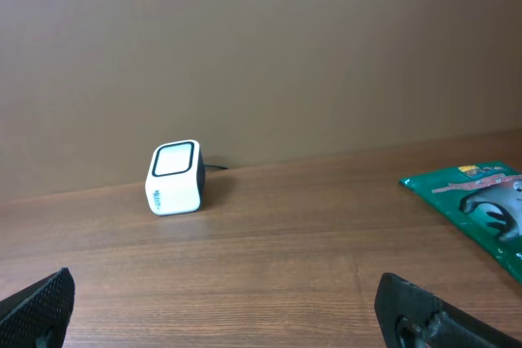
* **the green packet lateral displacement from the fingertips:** Right by 318 millimeters.
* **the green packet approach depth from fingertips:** 270 millimeters.
